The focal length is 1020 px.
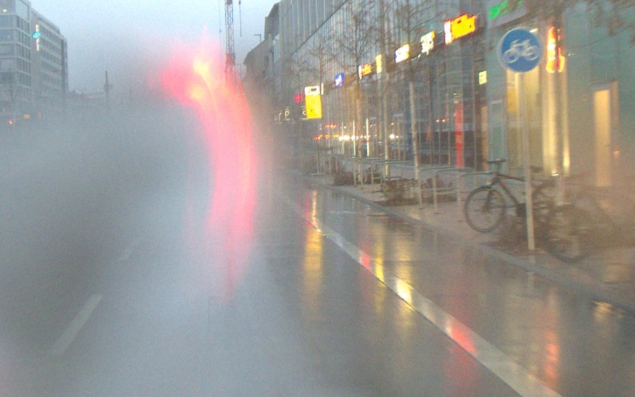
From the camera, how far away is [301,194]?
42653 millimetres

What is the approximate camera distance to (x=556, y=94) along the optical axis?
14.0 m

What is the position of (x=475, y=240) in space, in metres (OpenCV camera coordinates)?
(2.16, 0.54, 14.20)

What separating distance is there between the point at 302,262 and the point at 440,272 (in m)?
28.7

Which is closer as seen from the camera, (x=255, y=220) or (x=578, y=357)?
(x=578, y=357)

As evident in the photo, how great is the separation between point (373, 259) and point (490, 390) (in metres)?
28.6

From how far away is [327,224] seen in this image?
42.7 m

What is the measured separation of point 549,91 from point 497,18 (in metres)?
1.18

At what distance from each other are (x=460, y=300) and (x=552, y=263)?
1.39 metres

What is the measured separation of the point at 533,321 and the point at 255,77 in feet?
96.6

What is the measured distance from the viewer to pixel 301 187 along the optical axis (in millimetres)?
42644

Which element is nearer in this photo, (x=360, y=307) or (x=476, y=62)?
(x=476, y=62)

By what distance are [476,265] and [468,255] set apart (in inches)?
10.4

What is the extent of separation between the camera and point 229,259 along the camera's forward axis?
1668 inches

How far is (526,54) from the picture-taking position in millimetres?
13986

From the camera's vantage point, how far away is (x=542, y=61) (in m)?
14.0

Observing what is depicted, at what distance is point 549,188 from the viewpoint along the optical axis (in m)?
14.1

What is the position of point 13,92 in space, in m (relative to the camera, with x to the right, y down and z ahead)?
(-18.76, -6.21, 62.21)

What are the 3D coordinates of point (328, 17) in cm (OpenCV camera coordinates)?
(44, -710, 4200)

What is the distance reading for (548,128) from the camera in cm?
1405

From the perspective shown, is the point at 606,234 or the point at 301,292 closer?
the point at 606,234
